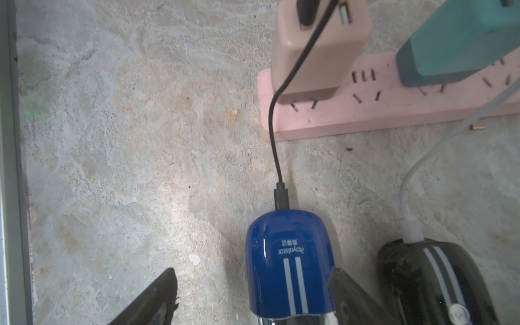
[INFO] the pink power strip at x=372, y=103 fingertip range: 12.7cm.
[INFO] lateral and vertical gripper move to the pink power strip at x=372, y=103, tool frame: Right 8.0cm and up 7.2cm.
